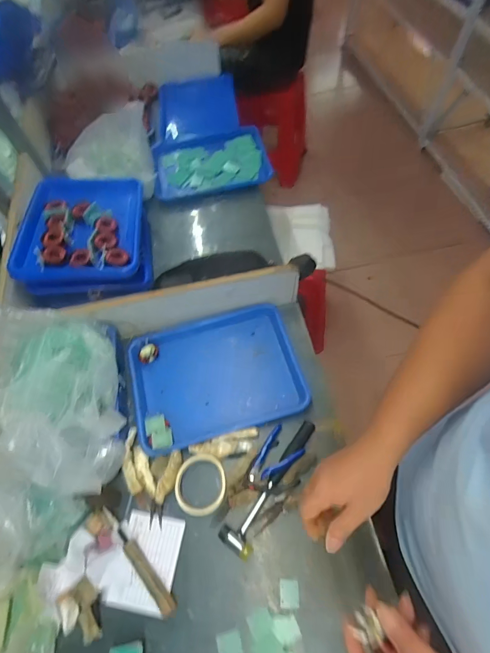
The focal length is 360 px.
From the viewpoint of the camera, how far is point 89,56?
102.2cm

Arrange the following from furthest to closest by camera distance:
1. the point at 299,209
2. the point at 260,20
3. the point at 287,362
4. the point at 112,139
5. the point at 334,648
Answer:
the point at 260,20 > the point at 299,209 > the point at 112,139 > the point at 287,362 > the point at 334,648

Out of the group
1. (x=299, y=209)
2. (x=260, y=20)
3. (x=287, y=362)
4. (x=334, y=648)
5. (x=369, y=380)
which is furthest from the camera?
(x=369, y=380)

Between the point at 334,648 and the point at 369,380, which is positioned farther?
the point at 369,380

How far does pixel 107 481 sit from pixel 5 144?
41.60 inches

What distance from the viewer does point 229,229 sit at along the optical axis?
100.8 cm

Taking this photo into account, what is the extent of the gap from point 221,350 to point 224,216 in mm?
442

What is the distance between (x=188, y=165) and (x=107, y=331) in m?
0.597

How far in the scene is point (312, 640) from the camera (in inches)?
20.89

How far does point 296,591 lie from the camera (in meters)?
0.561

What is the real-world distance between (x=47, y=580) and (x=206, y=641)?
0.861 feet

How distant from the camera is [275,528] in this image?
0.617m

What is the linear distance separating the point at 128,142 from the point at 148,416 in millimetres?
753

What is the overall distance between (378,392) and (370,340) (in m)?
0.423

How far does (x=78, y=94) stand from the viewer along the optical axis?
3.728 ft

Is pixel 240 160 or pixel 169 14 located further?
pixel 169 14

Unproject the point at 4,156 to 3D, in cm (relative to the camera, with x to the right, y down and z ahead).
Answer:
(-73.8, -52.1, 109.5)

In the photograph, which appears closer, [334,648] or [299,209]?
[334,648]

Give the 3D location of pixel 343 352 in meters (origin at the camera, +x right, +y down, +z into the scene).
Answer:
(0.500, 0.133, 1.818)

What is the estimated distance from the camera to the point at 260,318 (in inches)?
30.90

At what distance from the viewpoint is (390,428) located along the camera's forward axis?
40.4 centimetres

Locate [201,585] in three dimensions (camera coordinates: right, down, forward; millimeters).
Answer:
(-72, 425, 584)

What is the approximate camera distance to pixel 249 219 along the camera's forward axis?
1057 millimetres
